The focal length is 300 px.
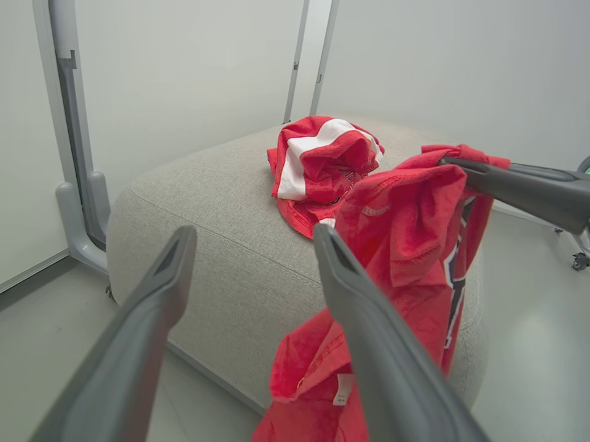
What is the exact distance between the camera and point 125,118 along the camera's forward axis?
0.676 metres

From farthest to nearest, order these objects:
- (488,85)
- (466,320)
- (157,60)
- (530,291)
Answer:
(488,85) → (530,291) → (157,60) → (466,320)

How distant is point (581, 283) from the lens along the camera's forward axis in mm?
1068

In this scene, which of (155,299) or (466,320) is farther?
(466,320)

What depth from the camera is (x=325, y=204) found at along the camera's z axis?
400mm

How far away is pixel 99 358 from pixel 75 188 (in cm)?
72.8

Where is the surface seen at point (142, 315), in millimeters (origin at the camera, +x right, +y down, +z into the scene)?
(-36, 22, 67)

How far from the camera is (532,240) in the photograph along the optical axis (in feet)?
4.136

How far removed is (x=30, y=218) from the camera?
0.545 meters

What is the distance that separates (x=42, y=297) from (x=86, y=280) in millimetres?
93

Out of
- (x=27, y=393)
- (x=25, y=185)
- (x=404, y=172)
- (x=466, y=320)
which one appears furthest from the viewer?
(x=25, y=185)

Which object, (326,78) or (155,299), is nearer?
(155,299)

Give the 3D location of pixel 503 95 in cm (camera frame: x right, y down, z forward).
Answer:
(76.0, -46.0, 112.3)

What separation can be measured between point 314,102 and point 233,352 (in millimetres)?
1327

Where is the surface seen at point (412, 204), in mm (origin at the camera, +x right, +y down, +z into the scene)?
(67, -9, 177)

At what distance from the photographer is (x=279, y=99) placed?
4.489 ft

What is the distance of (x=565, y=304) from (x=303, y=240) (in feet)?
3.342

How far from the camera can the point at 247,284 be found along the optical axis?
0.353m

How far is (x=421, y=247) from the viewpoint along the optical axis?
168mm

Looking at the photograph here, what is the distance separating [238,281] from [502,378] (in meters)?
0.657

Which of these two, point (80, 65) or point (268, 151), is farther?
point (80, 65)

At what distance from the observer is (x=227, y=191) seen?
0.428m

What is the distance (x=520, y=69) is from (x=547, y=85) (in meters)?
0.106
